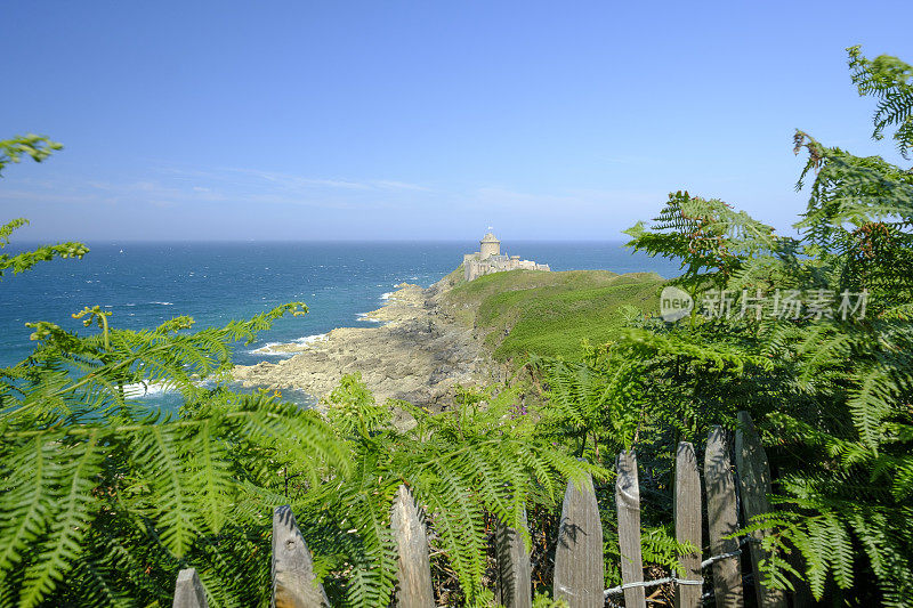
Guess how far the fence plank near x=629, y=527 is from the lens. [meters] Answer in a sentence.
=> The camera sees the fence plank near x=629, y=527 at a depth of 1.33m.
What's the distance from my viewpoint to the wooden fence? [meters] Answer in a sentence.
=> By my estimate, the wooden fence is 1.31m from the camera.
